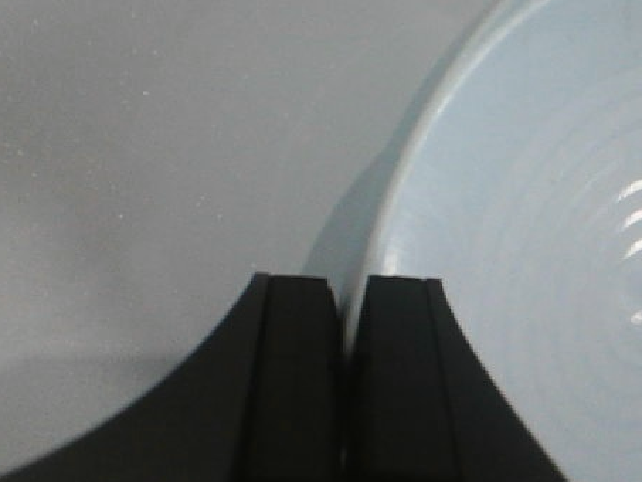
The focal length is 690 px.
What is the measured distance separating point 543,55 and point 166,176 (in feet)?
0.313

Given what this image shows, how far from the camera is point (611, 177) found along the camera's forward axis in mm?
157

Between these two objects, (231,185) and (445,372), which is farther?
(231,185)

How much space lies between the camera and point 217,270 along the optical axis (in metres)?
0.189

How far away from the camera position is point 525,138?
0.147 m

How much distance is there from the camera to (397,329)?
101mm

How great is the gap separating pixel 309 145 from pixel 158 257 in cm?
5.0

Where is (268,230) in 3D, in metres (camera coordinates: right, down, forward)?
(-0.014, -0.003, 0.193)

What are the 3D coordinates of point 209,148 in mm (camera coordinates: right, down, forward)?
(-29, -24, 181)

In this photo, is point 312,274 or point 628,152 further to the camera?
point 312,274

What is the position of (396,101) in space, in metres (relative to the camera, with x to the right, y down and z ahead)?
(0.022, -0.041, 0.202)

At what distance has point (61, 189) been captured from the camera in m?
0.167

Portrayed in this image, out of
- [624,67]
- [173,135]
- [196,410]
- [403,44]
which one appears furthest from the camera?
[403,44]

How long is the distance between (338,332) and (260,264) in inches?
3.66

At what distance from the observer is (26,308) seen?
6.67 inches

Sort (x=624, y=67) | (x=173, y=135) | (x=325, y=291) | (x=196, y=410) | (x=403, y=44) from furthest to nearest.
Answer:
1. (x=403, y=44)
2. (x=173, y=135)
3. (x=624, y=67)
4. (x=325, y=291)
5. (x=196, y=410)

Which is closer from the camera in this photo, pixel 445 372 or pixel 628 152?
pixel 445 372

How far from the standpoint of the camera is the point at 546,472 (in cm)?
7.6

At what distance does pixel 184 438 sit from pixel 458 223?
85 mm

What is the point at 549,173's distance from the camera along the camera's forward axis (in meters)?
0.151

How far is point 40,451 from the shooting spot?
17.8 cm

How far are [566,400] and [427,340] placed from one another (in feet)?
0.267
